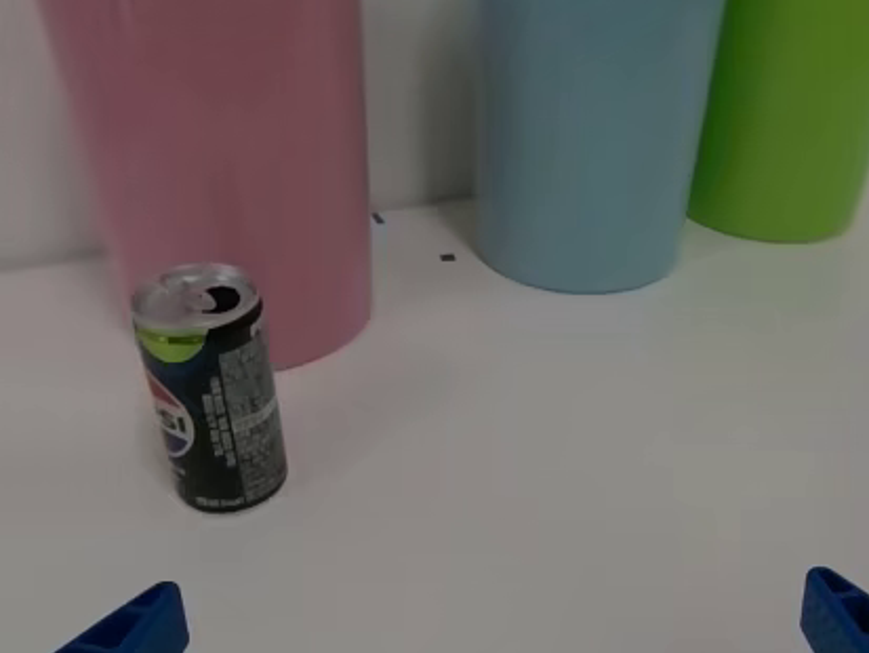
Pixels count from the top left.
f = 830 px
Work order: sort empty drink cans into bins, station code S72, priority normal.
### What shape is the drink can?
It is a cylinder.

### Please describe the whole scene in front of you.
A dark Pepsi can with an opened top stands on a white surface, close to a pink bin. A light blue bin and a bright green bin stand further to the right. Blue tips of the gripper show at the two lower corners.

### Before the grasp: does the small dark grey aluminum can @ (211, 390) fit within a 2.6 centimetres grip aperture?
no

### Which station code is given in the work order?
S72

### How distant is the pink bin @ (198, 119) from the light blue bin @ (596, 85) in cm?
22.4 centimetres

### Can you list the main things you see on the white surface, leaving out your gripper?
Three bins and a drink can

